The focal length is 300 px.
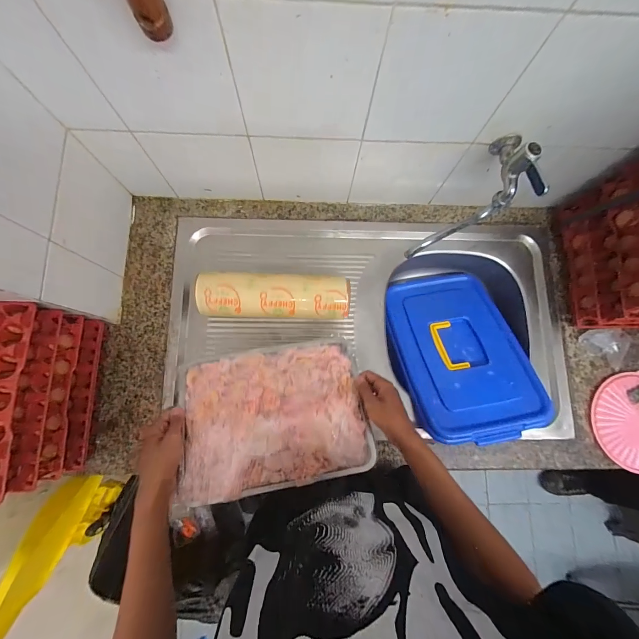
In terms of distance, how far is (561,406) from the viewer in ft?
2.16

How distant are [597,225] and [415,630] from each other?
2.509ft

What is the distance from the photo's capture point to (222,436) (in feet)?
1.59

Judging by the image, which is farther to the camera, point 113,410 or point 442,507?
point 113,410

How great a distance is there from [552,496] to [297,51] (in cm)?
188.2

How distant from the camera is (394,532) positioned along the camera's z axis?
0.34 meters

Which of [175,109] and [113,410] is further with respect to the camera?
[113,410]

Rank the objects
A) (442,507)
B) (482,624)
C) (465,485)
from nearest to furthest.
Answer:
(482,624) < (442,507) < (465,485)

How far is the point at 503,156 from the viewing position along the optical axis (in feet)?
1.75

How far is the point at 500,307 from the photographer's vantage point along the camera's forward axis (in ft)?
2.46

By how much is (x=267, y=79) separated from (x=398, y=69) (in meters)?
0.18

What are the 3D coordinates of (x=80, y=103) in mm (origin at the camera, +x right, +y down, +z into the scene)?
(-400, -362, 500)

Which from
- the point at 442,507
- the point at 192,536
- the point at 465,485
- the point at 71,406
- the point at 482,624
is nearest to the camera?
the point at 482,624

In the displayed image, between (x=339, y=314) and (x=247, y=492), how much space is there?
0.35m

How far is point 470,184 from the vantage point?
0.65 m

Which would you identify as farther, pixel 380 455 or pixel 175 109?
pixel 380 455

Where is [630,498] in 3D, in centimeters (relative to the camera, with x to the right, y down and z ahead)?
(126.6, 72.6, 121.7)

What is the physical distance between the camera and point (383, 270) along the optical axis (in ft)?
2.30

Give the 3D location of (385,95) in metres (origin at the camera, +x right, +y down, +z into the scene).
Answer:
(0.098, -0.335, 0.446)

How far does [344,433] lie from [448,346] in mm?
362

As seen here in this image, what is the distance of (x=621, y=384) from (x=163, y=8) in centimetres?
101.2

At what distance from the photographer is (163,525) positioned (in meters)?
0.43

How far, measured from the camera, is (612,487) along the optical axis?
1.26 m
